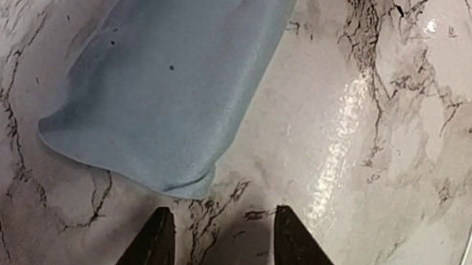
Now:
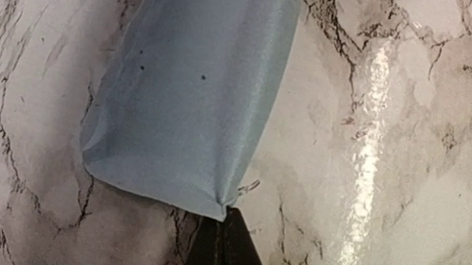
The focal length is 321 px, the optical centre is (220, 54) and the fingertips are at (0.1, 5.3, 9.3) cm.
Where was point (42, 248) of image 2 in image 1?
[43, 242]
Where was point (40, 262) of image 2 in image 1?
[39, 256]
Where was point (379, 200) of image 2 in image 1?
[378, 237]
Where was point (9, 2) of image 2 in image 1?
out of view
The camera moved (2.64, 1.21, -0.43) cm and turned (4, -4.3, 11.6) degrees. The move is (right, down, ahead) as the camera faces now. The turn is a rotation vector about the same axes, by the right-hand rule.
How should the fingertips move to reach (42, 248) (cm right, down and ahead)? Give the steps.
In image 1: (43, 242)
Lens distortion: too large to triangulate
Depth by eye ≈ 9.6 cm
Right of the camera ≈ -6.9 cm
Down from the camera ≈ 7.5 cm
Offset = (right, down, depth) - fingertips = (-6.9, 7.5, 9.6) - (0.1, 5.3, 9.3) = (-7.0, 2.2, 0.3) cm
Between the fingers? no
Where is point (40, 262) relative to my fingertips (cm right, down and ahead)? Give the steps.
In image 1: (39, 256)
Lens distortion: too large to triangulate
Depth by eye ≈ 9.3 cm
Right of the camera ≈ -7.0 cm
Down from the camera ≈ 8.1 cm
Offset = (right, down, depth) - fingertips = (-7.0, 8.1, 9.3) - (0.1, 5.3, 9.3) = (-7.1, 2.8, 0.0) cm
Between the fingers? no
